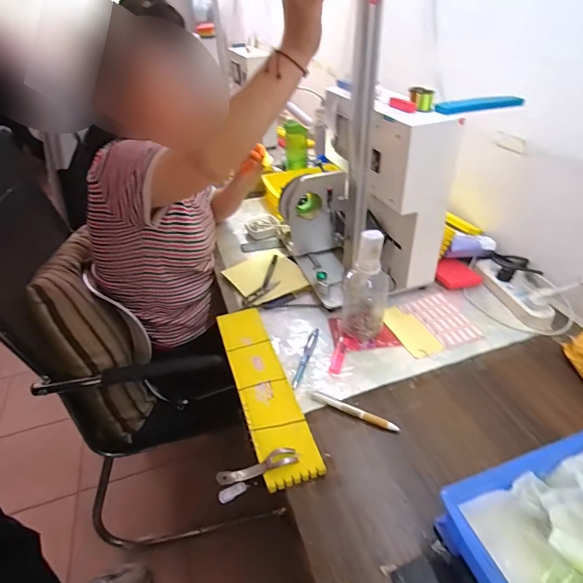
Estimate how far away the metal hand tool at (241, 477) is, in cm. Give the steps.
Edges: (218, 496), (295, 450)
Real size parallel to the image plane: about 12.0 cm
Size in pixels = sqrt((295 - 218)^2 + (496 - 450)^2) = 90 px
Focal length: about 400 px
Distance = focal length * real size / size in pixels = 400 * 12.0 / 90 = 53.3 cm
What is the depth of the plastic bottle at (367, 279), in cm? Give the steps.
Edges: (370, 229), (361, 342)
Real size parallel to the image plane: about 19.4 cm
Size in pixels = sqrt((370 - 361)^2 + (342 - 229)^2) = 113 px
Distance = focal length * real size / size in pixels = 400 * 19.4 / 113 = 68.7 cm
